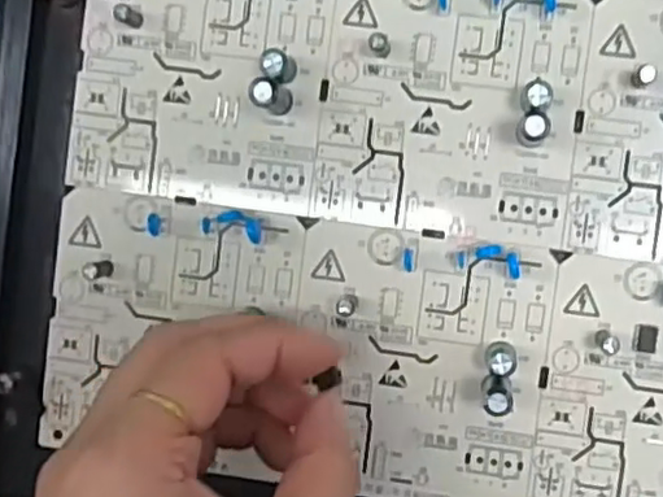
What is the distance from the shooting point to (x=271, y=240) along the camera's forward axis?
0.284 meters

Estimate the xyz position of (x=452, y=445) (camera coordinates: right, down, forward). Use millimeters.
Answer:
(44, 71, 276)

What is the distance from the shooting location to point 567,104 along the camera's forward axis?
262 millimetres

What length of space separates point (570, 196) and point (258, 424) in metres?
0.130

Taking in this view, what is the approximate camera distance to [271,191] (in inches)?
11.14

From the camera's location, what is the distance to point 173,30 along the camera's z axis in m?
0.287

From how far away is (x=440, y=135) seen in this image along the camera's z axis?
27.1 cm

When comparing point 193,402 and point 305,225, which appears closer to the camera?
point 193,402

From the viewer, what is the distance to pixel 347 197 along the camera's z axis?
0.278 meters

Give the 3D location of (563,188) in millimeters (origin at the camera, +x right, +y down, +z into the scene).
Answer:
(82, -21, 263)

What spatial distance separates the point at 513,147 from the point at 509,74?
2.5 cm

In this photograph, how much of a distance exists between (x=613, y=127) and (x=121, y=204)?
0.178m

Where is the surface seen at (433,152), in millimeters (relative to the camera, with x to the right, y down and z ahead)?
(37, -34, 272)

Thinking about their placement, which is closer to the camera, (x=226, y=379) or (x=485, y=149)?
(x=226, y=379)

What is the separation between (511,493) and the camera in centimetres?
27.3

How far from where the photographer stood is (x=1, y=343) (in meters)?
0.300

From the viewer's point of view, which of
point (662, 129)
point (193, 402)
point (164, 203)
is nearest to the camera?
point (193, 402)

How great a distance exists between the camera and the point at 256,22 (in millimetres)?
282

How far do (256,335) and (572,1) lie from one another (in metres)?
0.156

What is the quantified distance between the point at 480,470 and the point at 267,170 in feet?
0.432

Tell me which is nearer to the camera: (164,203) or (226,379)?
(226,379)

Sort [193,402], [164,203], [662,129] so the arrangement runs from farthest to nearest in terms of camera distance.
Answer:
[164,203] → [662,129] → [193,402]

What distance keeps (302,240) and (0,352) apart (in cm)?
11.8
